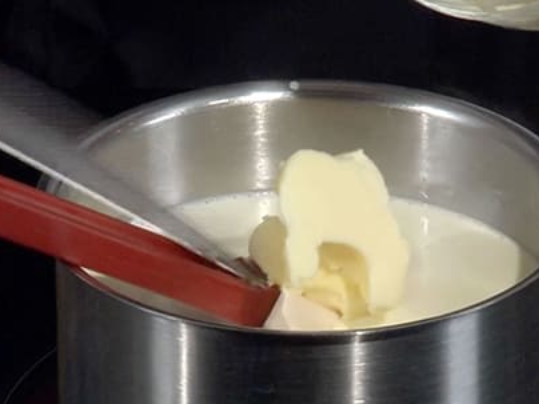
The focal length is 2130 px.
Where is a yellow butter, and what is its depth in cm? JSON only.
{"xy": [334, 235], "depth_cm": 65.4}
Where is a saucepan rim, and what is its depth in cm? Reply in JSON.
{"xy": [339, 92], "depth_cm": 75.0}
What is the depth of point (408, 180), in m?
0.781
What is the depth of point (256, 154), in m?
0.778
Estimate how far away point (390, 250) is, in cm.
66.2
